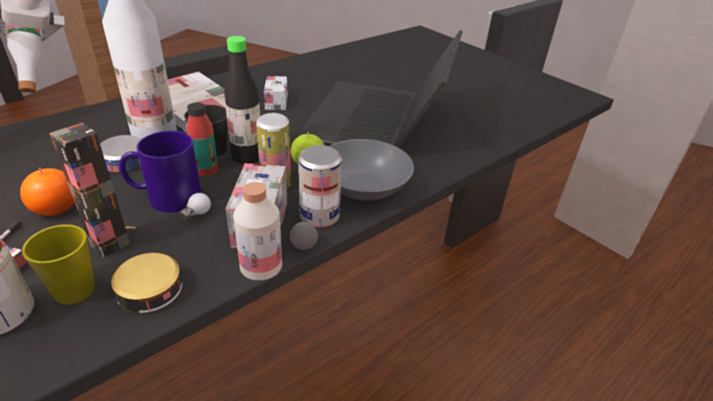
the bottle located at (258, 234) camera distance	655 mm
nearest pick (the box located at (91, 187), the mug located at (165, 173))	The box
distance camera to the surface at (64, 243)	661 mm
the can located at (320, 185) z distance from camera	750 mm
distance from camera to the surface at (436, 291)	1983 mm
